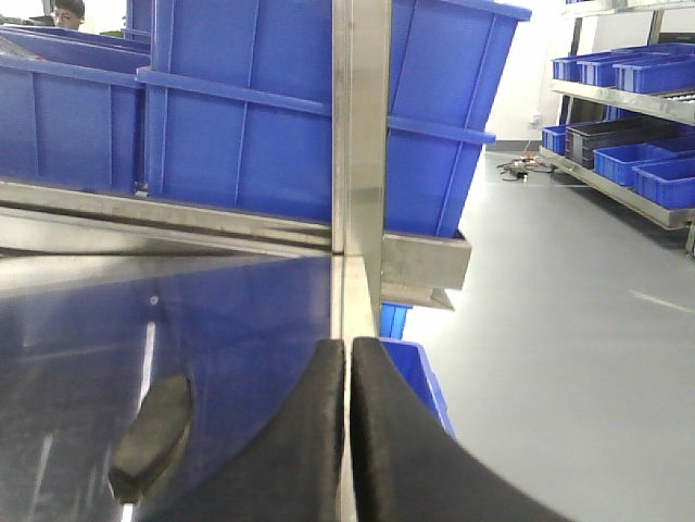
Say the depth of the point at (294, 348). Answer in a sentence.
The estimated depth of the point at (294, 348) from the camera is 1.5 feet.
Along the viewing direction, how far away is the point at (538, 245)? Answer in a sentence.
Seen from the camera, the point at (538, 245) lies at a depth of 9.2 feet.
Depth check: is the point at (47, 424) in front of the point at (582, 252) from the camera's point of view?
Yes
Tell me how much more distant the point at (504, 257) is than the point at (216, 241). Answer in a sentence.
Along the optical axis, the point at (504, 257) is offset behind the point at (216, 241) by 6.5 feet.
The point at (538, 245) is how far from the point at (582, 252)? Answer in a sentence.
The 3D distance between the point at (582, 252) and the point at (538, 245) comes to 0.7 feet.
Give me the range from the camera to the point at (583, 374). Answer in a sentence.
The point at (583, 374) sits 5.8 feet from the camera.
